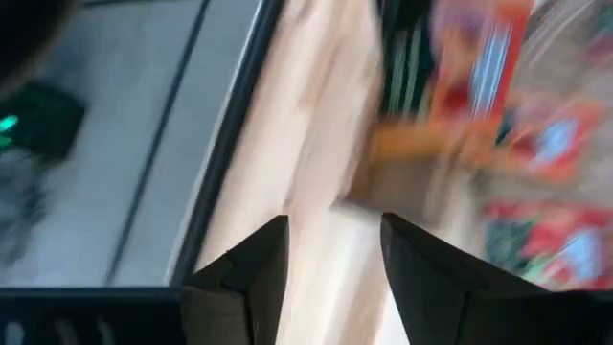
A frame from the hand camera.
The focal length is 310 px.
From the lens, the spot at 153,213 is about 172.7 cm away.
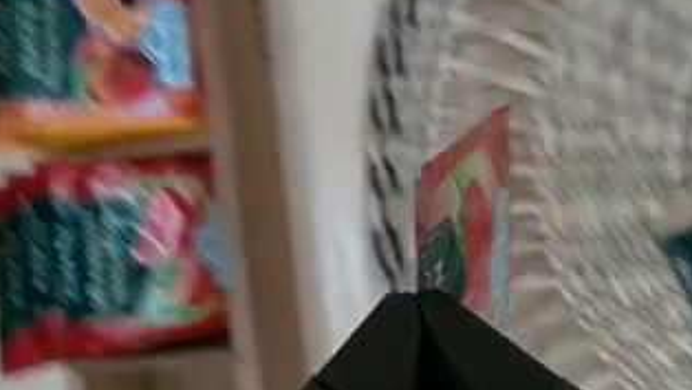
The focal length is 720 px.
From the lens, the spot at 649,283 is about 24.5 cm away.
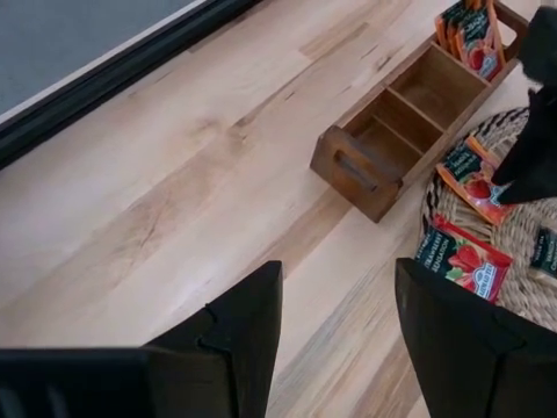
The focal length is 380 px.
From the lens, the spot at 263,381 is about 8.2 cm away.
